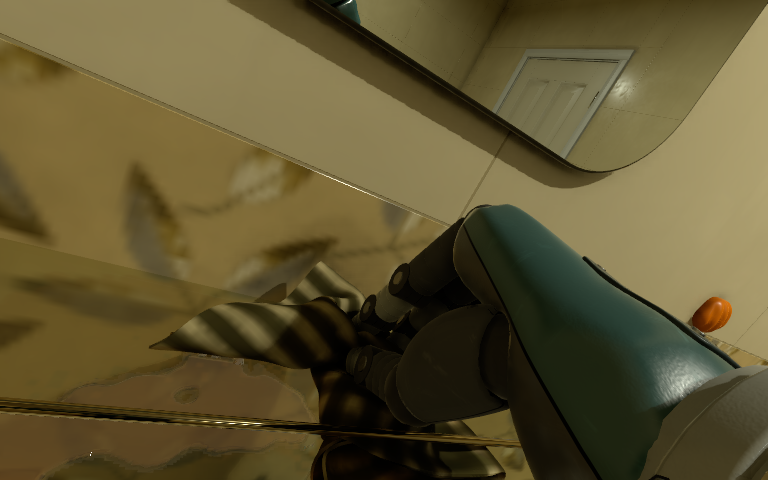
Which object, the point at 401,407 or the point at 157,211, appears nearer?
the point at 401,407

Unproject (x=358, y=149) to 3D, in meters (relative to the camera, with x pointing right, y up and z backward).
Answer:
(-0.014, 0.051, -0.212)

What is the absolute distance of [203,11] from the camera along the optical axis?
0.537 feet

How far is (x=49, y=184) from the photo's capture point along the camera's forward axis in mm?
173

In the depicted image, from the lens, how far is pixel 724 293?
1.352 feet

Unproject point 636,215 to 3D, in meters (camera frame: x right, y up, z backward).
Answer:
(0.208, 0.020, -0.311)

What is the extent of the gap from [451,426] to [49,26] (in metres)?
0.245

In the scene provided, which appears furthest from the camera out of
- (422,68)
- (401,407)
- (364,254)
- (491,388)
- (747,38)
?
(747,38)

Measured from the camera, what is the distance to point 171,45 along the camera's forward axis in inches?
6.51

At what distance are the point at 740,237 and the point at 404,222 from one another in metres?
0.365

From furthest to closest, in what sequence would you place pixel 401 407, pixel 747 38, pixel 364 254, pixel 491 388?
pixel 747 38, pixel 364 254, pixel 401 407, pixel 491 388

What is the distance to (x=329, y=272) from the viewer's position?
21.4 cm

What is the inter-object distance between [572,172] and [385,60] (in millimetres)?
159

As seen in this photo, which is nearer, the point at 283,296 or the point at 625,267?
the point at 283,296

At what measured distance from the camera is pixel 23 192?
172 millimetres

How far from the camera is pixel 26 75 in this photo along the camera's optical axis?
15.5cm

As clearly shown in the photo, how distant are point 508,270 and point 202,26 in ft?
0.544

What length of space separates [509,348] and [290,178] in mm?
156

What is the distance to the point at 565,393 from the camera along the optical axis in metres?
0.071

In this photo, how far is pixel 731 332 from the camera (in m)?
0.459

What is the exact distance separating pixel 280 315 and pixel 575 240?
0.244 metres

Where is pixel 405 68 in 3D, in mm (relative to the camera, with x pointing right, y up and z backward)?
(11, 92, -201)

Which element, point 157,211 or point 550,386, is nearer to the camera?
point 550,386
